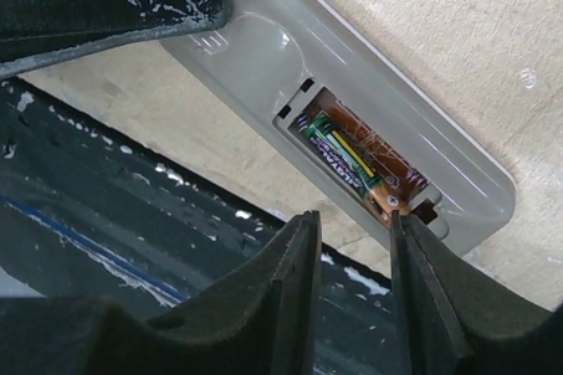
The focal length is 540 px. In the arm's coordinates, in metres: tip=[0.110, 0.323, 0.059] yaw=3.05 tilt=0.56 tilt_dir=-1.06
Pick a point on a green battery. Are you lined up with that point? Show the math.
Green battery: pixel (354, 154)
Spot straight below the gripper: (390, 170)
Error right in the image ≈ -0.012 m
Error up in the image ≈ 0.005 m
Image right, in the arm's axes = (cos(yaw), sin(yaw)) = (cos(3.05), sin(3.05)) = (-0.996, 0.091)
Image up, in the arm's axes = (-sin(yaw), cos(yaw)) = (-0.091, -0.996)
Move = error right × image right + error up × image up = -0.012 × (-0.996, 0.091) + 0.005 × (-0.091, -0.996) = (0.011, -0.006) m
Target = tip + move = (0.110, 0.323) + (0.011, -0.006) = (0.121, 0.317) m
Length of the move = √(0.011² + (-0.006)²) = 0.013 m
Lined up (within 0.02 m)? 0.013 < 0.02, so yes
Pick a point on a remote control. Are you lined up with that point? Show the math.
Remote control: pixel (249, 42)
Spot straight below the gripper: (390, 170)
Error right in the image ≈ -0.048 m
Error up in the image ≈ 0.040 m
Image right, in the arm's axes = (cos(yaw), sin(yaw)) = (cos(3.05), sin(3.05)) = (-0.996, 0.091)
Image up, in the arm's axes = (-sin(yaw), cos(yaw)) = (-0.091, -0.996)
Move = error right × image right + error up × image up = -0.048 × (-0.996, 0.091) + 0.040 × (-0.091, -0.996) = (0.044, -0.044) m
Target = tip + move = (0.110, 0.323) + (0.044, -0.044) = (0.154, 0.279) m
Length of the move = √(0.044² + (-0.044)²) = 0.062 m
Lined up (within 0.02 m)? 0.062 ≥ 0.02, so no
